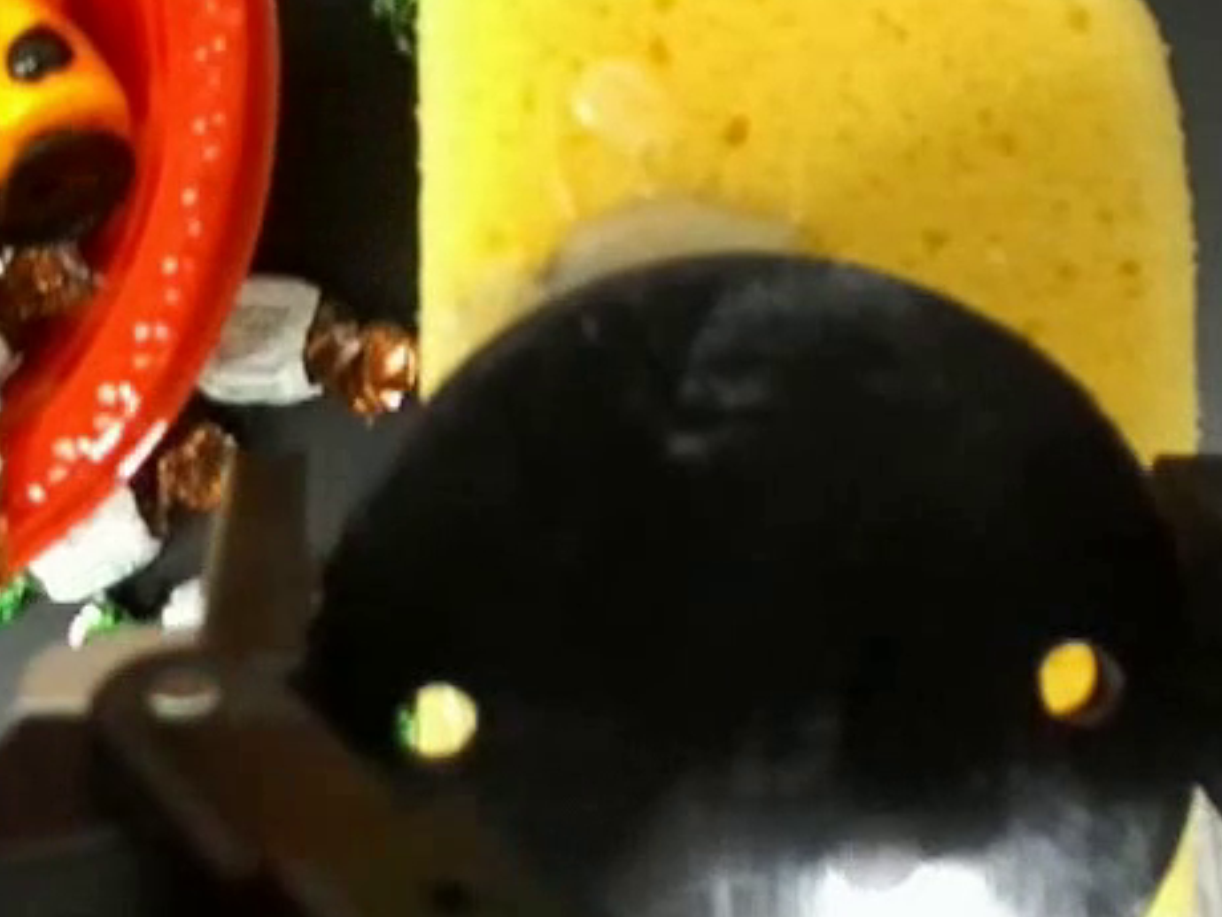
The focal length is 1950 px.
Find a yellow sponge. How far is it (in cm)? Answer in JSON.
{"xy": [779, 17], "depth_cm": 16.6}
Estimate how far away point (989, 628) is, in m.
0.144
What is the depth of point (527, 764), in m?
0.142
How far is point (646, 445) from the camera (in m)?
0.143
